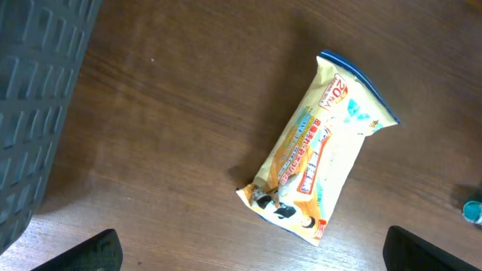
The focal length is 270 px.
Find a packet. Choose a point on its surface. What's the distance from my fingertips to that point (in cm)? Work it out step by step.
Where the fingertips would meet: pixel (251, 242), depth ≈ 9.5 cm
Packet: pixel (343, 113), depth ≈ 30.7 cm
Ahead = object depth - fingertip depth = 30.7 - 9.5 = 21.2 cm
Right of the fingertips ≈ 10.2 cm
Down from the fingertips ≈ -7.3 cm
Distance = √(ahead² + right² + down²) = √(21.2² + 10.2² + (-7.3)²) = 24.6 cm
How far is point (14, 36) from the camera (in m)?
0.15
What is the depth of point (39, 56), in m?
0.19
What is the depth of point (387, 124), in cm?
31.6
